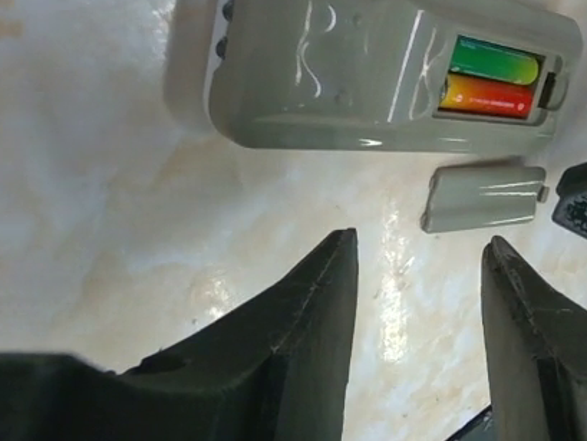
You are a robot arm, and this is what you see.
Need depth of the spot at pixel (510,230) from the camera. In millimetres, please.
249
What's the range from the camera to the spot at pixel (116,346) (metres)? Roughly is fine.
0.16
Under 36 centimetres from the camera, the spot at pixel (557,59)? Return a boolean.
True
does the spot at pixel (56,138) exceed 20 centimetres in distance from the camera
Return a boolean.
False
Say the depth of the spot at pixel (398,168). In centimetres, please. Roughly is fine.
19
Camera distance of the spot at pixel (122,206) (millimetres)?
148
